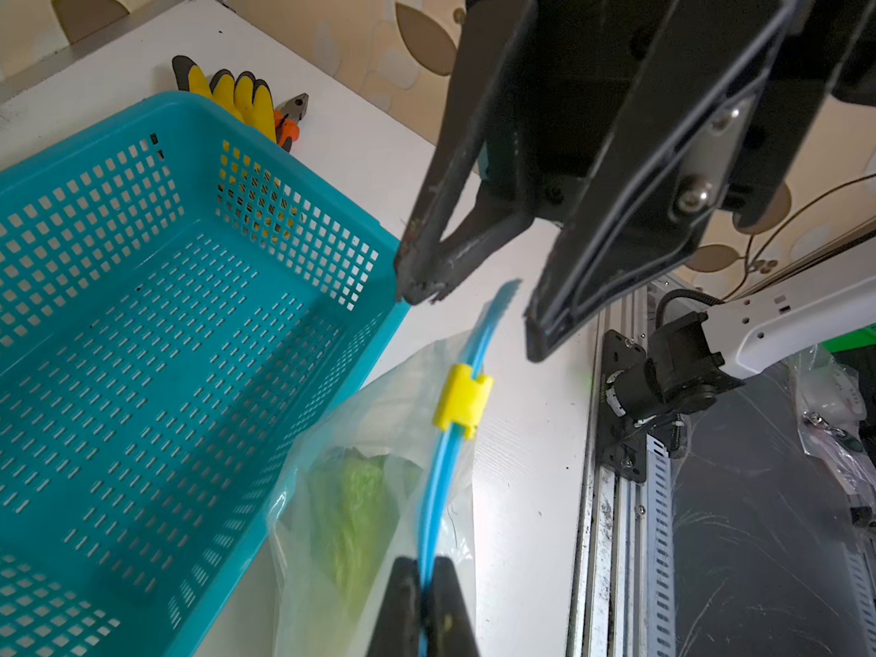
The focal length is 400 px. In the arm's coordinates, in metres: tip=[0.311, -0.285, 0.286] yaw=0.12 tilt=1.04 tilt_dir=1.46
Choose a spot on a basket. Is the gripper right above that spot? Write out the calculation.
Basket: at (127, 311)
Spot straight below the gripper: (302, 592)
Error right in the picture ≈ -0.179 m
Error up in the picture ≈ 0.201 m
Picture right, in the arm's axes = (cos(yaw), sin(yaw)) = (cos(0.12), sin(0.12)) = (0.993, 0.120)
Picture up, in the arm's axes = (-sin(yaw), cos(yaw)) = (-0.120, 0.993)
Move = error right × picture right + error up × picture up = -0.179 × (0.993, 0.120) + 0.201 × (-0.120, 0.993) = (-0.202, 0.178) m
Target = tip + move = (0.311, -0.285) + (-0.202, 0.178) = (0.109, -0.107) m
Distance to move = √((-0.202)² + 0.178²) = 0.269 m
Lined up (within 0.02 m)? 0.269 ≥ 0.02, so no
